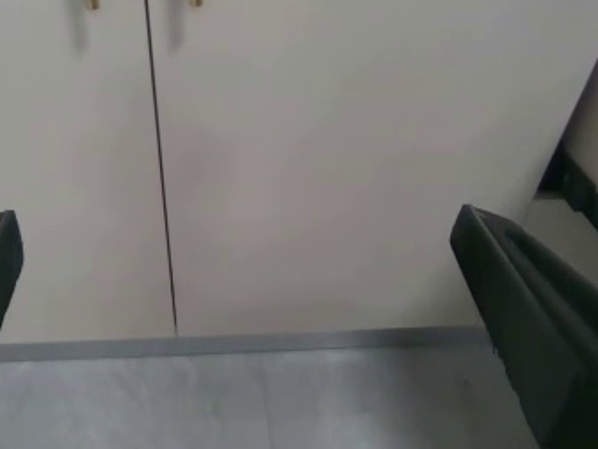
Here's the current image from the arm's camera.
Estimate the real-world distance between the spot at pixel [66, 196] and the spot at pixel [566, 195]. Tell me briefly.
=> Roughly 20.5 inches in a straight line.
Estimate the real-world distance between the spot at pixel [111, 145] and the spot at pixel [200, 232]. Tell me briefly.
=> Roughly 5.7 inches in a straight line.
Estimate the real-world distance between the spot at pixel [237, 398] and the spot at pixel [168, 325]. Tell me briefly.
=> Roughly 6.4 inches in a straight line.
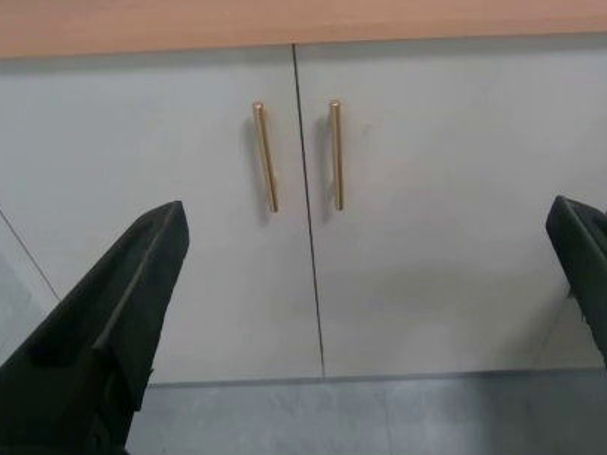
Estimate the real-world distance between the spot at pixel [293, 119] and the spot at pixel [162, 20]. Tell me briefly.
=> Roughly 6.2 inches in a straight line.
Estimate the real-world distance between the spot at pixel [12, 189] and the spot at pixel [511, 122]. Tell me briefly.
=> Roughly 23.2 inches in a straight line.
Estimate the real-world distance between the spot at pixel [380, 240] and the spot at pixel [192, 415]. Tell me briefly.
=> Roughly 23.0 inches in a straight line.
